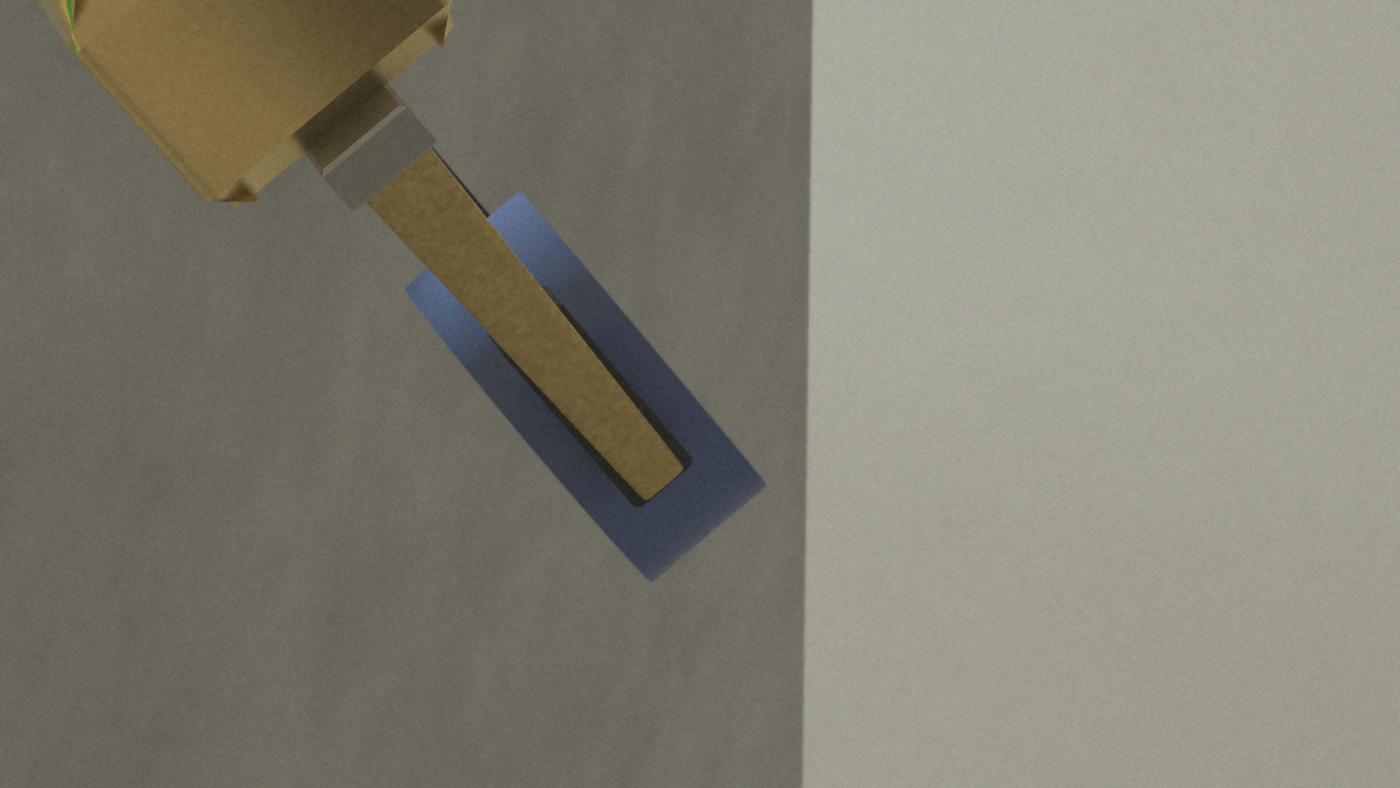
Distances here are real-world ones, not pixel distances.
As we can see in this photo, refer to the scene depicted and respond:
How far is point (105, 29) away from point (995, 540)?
4.904 ft

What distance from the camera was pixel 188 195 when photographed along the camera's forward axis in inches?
30.27

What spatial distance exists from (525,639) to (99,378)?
288mm

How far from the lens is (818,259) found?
6.671ft

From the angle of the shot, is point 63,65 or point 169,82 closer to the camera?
point 169,82

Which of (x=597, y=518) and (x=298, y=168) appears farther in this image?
(x=298, y=168)

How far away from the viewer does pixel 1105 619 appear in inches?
72.39

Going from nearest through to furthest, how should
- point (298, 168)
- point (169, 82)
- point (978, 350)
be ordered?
point (169, 82) → point (298, 168) → point (978, 350)

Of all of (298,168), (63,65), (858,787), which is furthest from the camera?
(858,787)

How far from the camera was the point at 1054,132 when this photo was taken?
2.110 m

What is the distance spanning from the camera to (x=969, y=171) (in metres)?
2.086

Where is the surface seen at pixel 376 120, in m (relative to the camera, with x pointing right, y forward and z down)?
(-0.033, 0.413, -0.028)

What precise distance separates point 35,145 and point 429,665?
0.932 ft

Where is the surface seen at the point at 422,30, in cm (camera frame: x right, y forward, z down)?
(-2.9, 41.3, -3.7)

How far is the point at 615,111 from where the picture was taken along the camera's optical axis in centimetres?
98.7

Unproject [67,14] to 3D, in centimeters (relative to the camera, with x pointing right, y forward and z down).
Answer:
(-6.3, 40.1, -3.8)

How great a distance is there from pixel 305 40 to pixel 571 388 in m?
0.072

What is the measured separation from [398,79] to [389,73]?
1.439 feet

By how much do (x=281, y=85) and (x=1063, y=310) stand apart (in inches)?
63.34

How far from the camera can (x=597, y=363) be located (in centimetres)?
46.5

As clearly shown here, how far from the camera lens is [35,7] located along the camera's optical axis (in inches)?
27.24

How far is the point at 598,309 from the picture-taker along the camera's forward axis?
0.483m

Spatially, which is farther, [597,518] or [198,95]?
[597,518]
